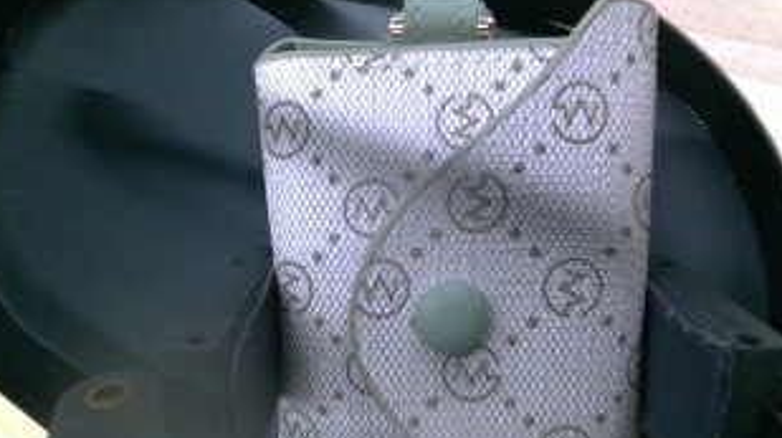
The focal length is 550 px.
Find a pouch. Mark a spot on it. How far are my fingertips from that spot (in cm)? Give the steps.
Where the fingertips would meet: at (439, 282), depth ~ 11.2 cm
Pouch: at (456, 277), depth ~ 7.7 cm
Ahead = object depth - fingertip depth = 7.7 - 11.2 = -3.5 cm
Right of the fingertips ~ 0.0 cm
Down from the fingertips ~ -0.3 cm
Distance = sqrt(ahead**2 + right**2 + down**2) = sqrt((-3.5)**2 + 0.0**2 + (-0.3)**2) = 3.5 cm
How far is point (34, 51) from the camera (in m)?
0.216
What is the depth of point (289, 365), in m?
0.085
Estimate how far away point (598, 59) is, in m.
0.072
